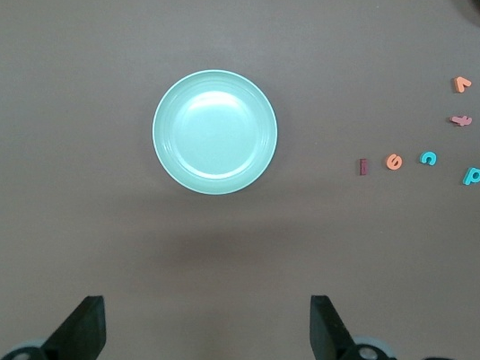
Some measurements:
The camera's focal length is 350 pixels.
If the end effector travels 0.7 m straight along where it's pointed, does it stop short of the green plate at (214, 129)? No
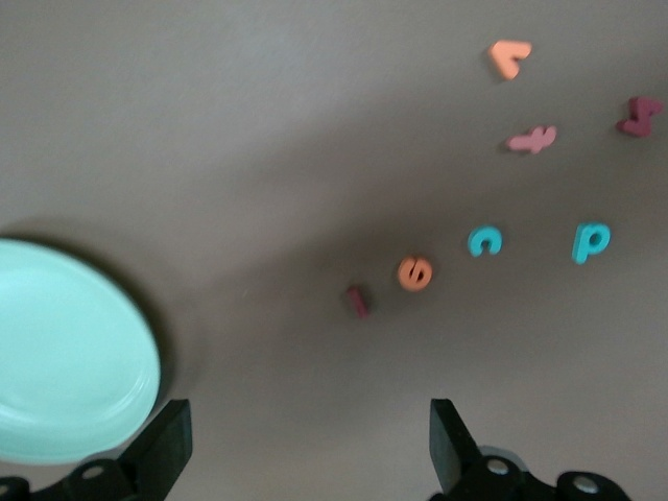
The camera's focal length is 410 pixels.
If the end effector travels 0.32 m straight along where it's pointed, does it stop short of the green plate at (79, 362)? No
